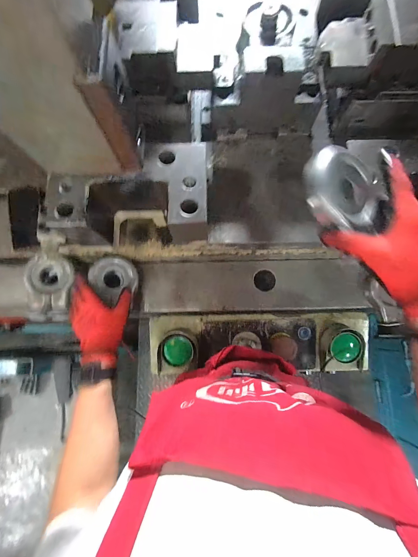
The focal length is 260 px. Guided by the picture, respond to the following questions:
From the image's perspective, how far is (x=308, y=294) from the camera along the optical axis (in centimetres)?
57.9

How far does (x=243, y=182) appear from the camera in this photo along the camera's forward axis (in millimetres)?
498

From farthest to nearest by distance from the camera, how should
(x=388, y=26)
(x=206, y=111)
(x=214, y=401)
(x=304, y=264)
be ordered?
(x=304, y=264), (x=206, y=111), (x=388, y=26), (x=214, y=401)

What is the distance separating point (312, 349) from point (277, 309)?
0.120 meters

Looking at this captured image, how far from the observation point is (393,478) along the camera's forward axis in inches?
8.04

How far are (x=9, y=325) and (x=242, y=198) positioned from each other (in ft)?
2.251

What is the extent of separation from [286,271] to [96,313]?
0.397 metres

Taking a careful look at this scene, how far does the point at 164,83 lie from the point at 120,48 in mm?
73

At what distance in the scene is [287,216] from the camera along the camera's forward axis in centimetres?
47.3

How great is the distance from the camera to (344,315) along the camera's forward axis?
0.587 meters

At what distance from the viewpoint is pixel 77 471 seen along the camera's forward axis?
1.110 feet

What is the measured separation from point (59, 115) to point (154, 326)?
460mm

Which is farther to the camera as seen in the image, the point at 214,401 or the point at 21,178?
the point at 21,178

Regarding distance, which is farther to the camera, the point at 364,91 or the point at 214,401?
the point at 364,91

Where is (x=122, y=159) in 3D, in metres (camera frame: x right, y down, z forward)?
(-0.081, -0.111, 0.244)

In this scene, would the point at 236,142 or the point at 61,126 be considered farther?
the point at 236,142

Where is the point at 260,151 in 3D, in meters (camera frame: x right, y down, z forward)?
(0.099, -0.246, 0.505)

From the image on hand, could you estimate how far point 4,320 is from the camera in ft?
2.212

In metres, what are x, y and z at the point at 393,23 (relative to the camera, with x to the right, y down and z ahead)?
(0.272, -0.377, 0.386)

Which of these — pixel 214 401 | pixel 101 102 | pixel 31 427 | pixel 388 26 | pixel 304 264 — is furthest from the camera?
pixel 31 427

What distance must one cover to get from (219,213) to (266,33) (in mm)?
301

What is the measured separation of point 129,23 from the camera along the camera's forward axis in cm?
38.9

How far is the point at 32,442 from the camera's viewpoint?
939 millimetres
